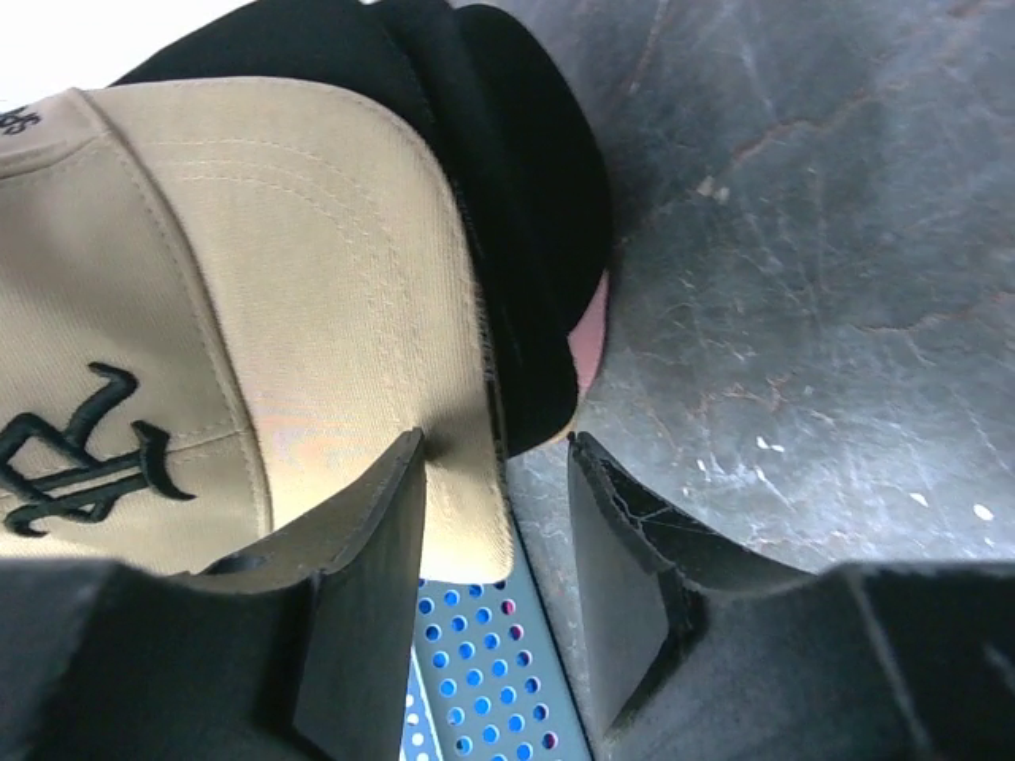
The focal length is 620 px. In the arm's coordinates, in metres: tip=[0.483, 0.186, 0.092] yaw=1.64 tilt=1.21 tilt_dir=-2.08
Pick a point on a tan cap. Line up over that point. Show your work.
Tan cap: pixel (241, 297)
Going straight down, the gripper lands at: (499, 452)
Gap right in the image ≈ -0.045 m
Gap up in the image ≈ 0.033 m
Image right, in the arm's axes = (cos(yaw), sin(yaw)) = (cos(1.64), sin(1.64)) = (-0.069, 0.998)
Image up, in the arm's axes = (-sin(yaw), cos(yaw)) = (-0.998, -0.069)
Move = gap right × image right + gap up × image up = -0.045 × (-0.069, 0.998) + 0.033 × (-0.998, -0.069) = (-0.030, -0.047) m
Target = tip + move = (0.483, 0.186) + (-0.030, -0.047) = (0.453, 0.139) m
Length of the move = √((-0.030)² + (-0.047)²) = 0.056 m
Lined up already (within 0.02 m)? 0.056 ≥ 0.02, so no
